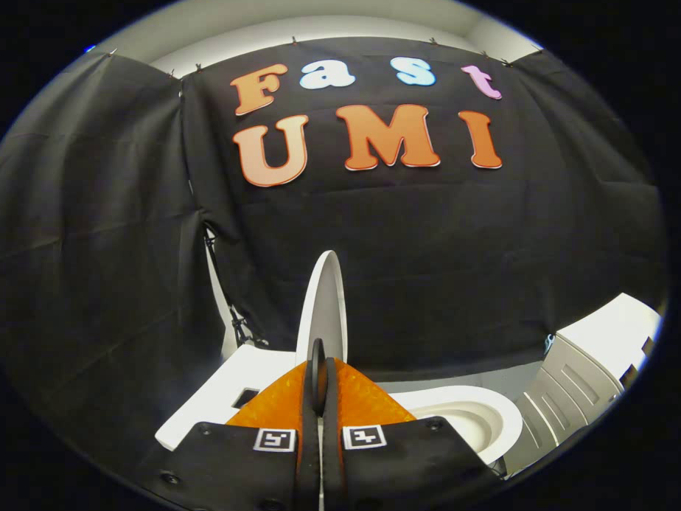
How far do you reckon pixel (292, 130) is from pixel (476, 116), in centimetres?
Answer: 81.6
How far is pixel (158, 272) from where the picture was taken, in centimetres?
Answer: 74.3
is the camera less than 50 centimetres away from pixel (362, 93)
(yes/no)
Answer: no
what's the real distance pixel (383, 350) to pixel (362, 93)
Use centimetres.
Answer: 138.1
how far apart pixel (477, 166) and pixel (323, 104)
Use centimetres.
Answer: 70.4
Please tell me whether pixel (383, 350) or pixel (477, 166) is farther from the camera.
Answer: pixel (383, 350)
